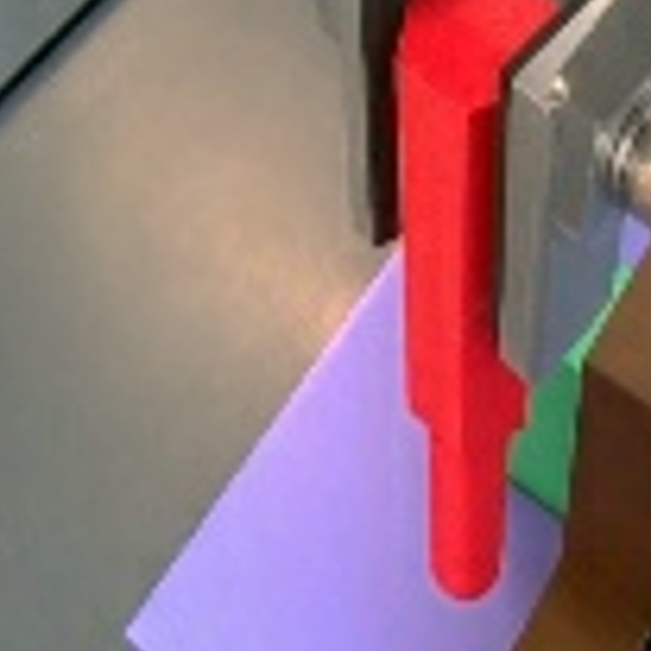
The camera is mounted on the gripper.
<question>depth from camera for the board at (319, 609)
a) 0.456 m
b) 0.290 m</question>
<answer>b) 0.290 m</answer>
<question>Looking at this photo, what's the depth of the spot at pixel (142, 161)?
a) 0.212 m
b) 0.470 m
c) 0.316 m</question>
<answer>b) 0.470 m</answer>
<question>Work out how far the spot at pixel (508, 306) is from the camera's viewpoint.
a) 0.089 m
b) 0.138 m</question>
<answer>b) 0.138 m</answer>
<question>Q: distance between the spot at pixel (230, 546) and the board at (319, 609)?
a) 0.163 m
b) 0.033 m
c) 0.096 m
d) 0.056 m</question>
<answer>b) 0.033 m</answer>
